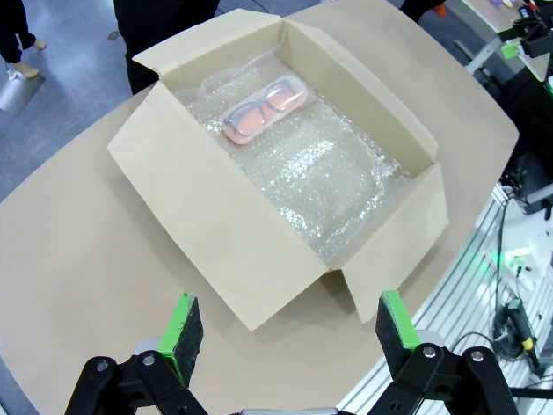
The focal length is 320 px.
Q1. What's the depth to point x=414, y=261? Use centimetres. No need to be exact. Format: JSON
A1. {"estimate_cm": 45}

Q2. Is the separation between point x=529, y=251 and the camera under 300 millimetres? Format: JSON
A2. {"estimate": false}

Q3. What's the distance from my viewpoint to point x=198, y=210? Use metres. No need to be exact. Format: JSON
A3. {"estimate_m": 0.39}

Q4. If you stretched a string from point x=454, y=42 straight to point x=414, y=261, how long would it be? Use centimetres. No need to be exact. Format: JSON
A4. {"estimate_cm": 260}

